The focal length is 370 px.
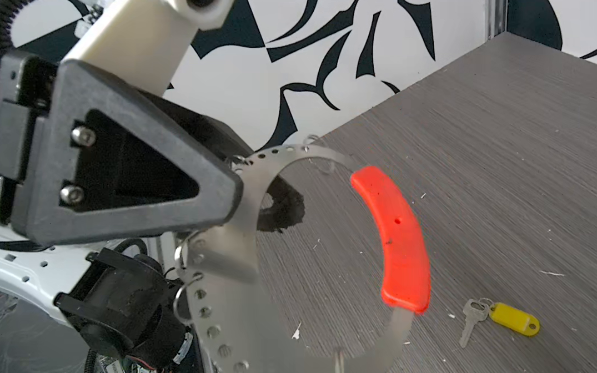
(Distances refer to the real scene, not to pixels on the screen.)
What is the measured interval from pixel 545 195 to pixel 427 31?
1.438 feet

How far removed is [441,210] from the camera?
19.00 inches

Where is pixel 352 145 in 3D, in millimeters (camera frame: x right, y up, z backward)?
(98, 65, -650)

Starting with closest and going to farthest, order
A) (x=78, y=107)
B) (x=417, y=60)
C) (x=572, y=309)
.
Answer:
(x=78, y=107) → (x=572, y=309) → (x=417, y=60)

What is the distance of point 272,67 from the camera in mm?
687

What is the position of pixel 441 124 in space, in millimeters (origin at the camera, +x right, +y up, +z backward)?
(241, 95, -605)

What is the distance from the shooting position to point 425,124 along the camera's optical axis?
623 mm

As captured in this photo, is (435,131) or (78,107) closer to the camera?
(78,107)

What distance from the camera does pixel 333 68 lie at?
72.6 cm

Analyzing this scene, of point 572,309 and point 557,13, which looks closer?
point 572,309

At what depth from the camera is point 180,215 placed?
0.461 ft

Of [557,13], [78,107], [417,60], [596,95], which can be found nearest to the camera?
[78,107]

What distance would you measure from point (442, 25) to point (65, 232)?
0.787m

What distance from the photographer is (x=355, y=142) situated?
0.651 meters

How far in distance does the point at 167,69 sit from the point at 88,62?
0.110ft

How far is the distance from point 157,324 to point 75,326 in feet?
0.244

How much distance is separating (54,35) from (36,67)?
1.586 ft

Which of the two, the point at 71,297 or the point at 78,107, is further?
the point at 71,297

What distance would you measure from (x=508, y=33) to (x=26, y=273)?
0.844 metres

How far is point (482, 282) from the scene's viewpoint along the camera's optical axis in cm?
39.1

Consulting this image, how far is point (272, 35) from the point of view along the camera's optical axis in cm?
66.1

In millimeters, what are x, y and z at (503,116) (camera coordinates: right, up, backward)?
(328, 103, -566)

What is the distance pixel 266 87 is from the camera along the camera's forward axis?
70.1 centimetres
